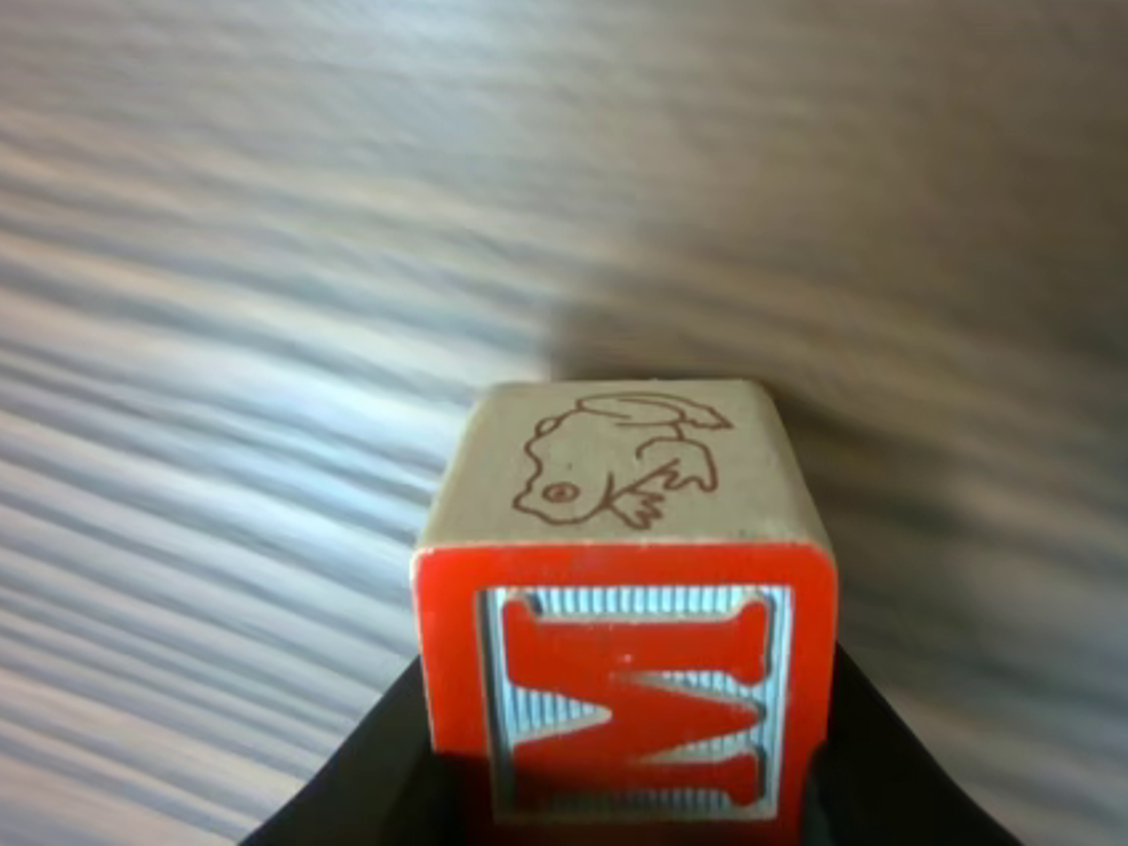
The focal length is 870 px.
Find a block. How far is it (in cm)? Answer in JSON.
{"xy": [626, 567], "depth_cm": 6.4}
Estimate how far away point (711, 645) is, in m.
0.066
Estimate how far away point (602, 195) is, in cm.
8.8
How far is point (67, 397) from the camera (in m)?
0.111
